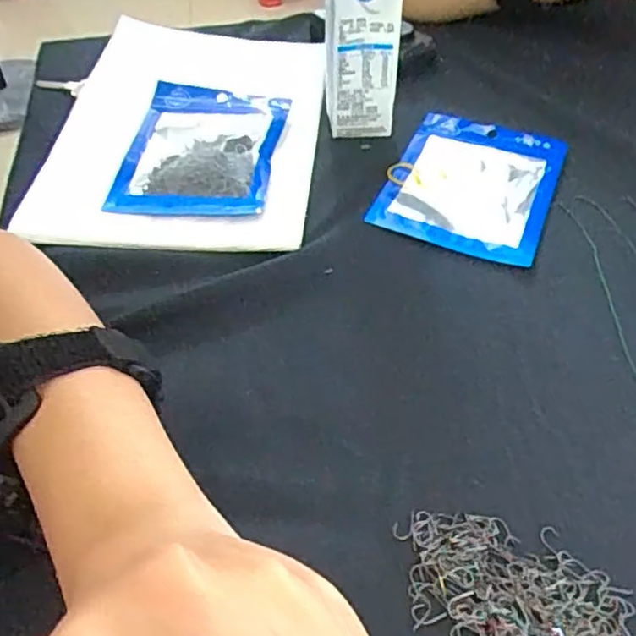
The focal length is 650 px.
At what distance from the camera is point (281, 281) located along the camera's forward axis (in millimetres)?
351

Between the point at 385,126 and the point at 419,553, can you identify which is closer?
the point at 419,553

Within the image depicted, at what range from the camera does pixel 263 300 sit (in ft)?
1.131

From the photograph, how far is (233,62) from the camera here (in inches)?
22.68

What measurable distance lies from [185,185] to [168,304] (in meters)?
0.094

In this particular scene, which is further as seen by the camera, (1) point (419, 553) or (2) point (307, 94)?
(2) point (307, 94)

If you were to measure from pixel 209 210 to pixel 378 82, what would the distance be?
0.139 meters

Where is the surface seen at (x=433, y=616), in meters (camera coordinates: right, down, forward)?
(0.043, 0.111, 0.242)

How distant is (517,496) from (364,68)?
0.905 ft

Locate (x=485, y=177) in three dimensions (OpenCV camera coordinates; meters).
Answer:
(0.105, -0.088, 0.408)

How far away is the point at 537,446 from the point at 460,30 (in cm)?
37.3

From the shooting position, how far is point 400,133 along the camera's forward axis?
459 millimetres

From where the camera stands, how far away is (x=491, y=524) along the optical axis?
10.36 inches

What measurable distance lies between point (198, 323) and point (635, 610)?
231 millimetres

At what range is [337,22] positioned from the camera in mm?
390

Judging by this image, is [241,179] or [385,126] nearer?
[241,179]

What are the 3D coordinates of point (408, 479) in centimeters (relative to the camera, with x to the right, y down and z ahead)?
(3.9, 7.0, 28.2)

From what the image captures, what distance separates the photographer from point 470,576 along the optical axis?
24.9 centimetres

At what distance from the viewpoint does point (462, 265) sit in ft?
1.180

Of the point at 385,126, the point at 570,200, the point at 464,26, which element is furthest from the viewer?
the point at 464,26

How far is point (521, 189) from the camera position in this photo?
0.397 metres

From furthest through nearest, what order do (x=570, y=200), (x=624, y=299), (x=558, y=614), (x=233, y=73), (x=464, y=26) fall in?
(x=233, y=73) → (x=464, y=26) → (x=570, y=200) → (x=624, y=299) → (x=558, y=614)

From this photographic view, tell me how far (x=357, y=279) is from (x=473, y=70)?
0.802ft
